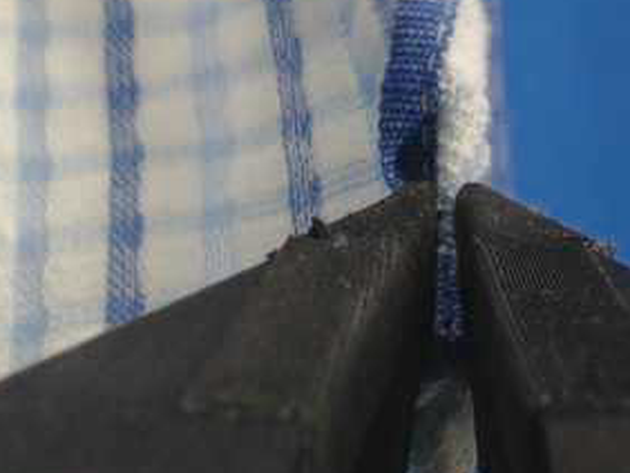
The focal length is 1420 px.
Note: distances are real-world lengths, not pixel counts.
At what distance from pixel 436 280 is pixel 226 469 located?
0.07 meters

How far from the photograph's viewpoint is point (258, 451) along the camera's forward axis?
0.09 m

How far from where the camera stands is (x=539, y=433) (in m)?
0.09

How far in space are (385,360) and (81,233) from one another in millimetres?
121

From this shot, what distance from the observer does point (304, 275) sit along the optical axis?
123 millimetres

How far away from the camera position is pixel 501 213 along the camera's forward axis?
0.14 m

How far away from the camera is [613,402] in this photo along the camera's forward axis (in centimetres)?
9.3

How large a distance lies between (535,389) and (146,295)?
141 mm

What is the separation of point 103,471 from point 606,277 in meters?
0.05

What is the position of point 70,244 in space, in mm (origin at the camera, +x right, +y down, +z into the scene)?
(-39, 1, 234)

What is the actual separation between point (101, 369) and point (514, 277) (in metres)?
0.04

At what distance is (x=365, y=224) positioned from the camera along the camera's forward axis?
14.0cm

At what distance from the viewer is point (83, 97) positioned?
0.24 metres

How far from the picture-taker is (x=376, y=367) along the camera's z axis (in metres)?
0.12

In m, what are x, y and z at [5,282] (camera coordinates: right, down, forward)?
(-0.049, 0.007, 0.231)

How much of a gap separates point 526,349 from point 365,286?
1.9 cm

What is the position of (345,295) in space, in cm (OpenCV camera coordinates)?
(0.3, 0.5, 11.8)

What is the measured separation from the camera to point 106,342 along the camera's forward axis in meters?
0.11
